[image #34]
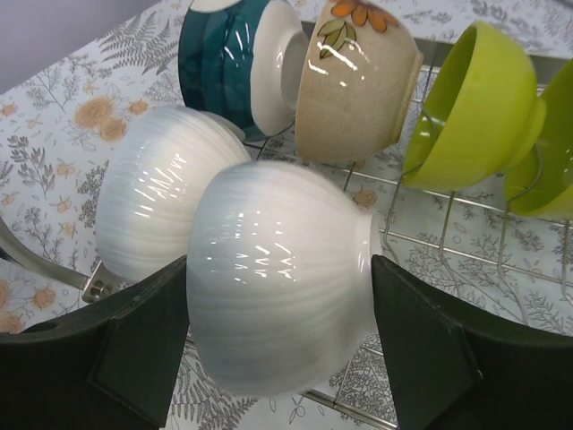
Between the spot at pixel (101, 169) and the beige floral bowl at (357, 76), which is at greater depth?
The spot at pixel (101, 169) is the more distant one.
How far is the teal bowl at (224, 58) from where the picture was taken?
Close to 22.3 centimeters.
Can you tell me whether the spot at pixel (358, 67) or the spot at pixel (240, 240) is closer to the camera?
That would be the spot at pixel (240, 240).
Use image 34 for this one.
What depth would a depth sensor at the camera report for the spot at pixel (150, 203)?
The camera is 17.3 centimeters from the spot at pixel (150, 203).
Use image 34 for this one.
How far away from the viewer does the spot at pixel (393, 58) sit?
20.6 centimeters, roughly.
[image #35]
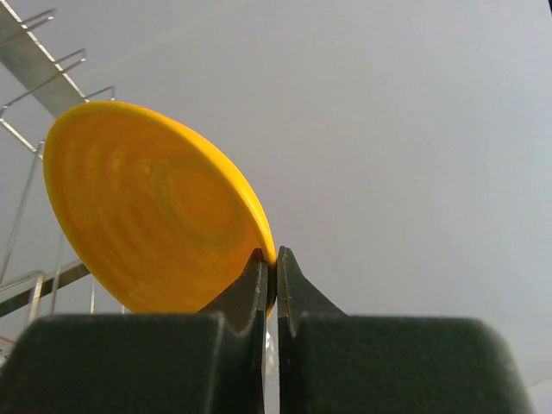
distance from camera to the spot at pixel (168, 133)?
Close to 12.2 centimeters.
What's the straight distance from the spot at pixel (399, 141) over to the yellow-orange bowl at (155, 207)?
Just about 45.3 centimeters.
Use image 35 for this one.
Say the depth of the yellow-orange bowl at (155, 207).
Approximately 18.3 centimeters.
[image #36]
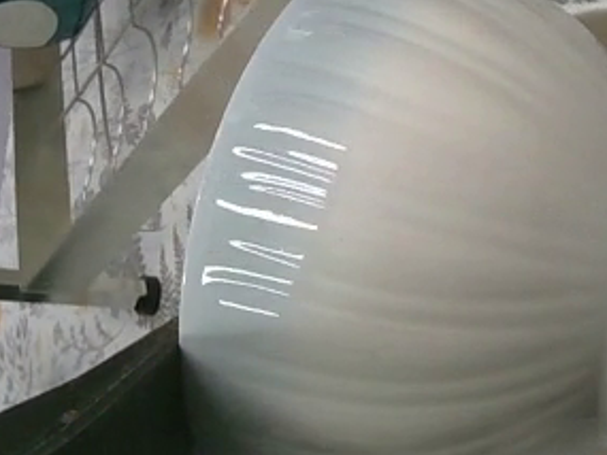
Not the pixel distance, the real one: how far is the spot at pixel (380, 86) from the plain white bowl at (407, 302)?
3.3 centimeters
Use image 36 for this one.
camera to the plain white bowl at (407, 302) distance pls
About 11.7 centimeters.
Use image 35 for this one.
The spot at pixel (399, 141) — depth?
53.7 centimeters, roughly.
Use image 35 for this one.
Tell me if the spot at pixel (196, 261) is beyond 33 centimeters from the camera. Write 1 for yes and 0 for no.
0
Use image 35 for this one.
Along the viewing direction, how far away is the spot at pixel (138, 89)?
46.9 centimeters from the camera.
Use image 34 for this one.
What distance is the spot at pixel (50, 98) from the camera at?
Its depth is about 42.5 centimeters.
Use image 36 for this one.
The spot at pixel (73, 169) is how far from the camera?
Roughly 64.3 centimeters from the viewpoint.
